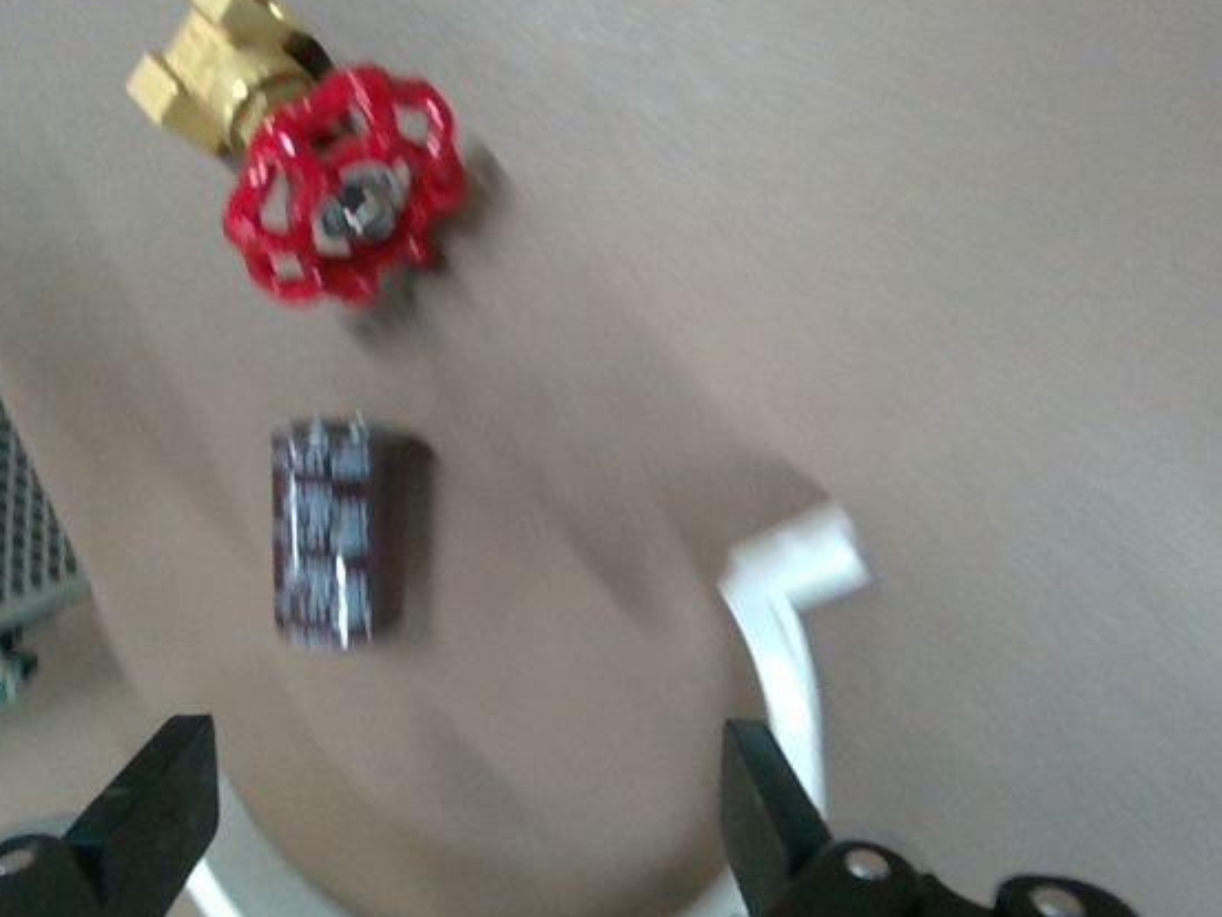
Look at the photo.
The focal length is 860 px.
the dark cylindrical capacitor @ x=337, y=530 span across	29 mm
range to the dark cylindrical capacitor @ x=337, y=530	183 mm
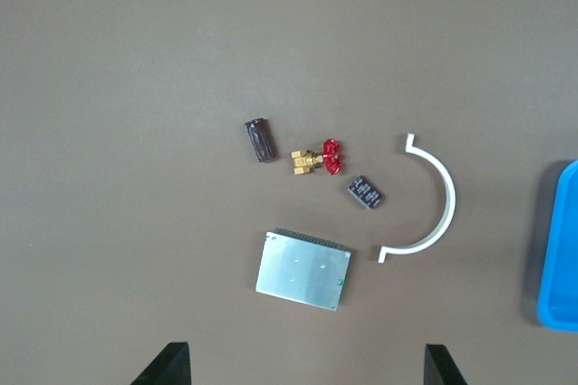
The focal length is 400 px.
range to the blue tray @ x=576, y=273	615 mm
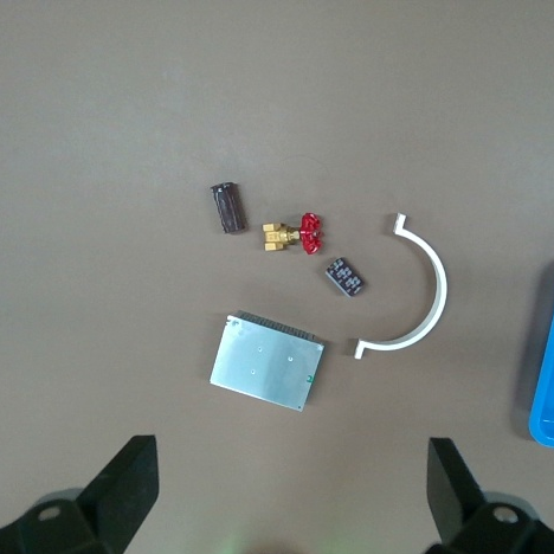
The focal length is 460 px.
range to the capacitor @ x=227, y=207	579 mm
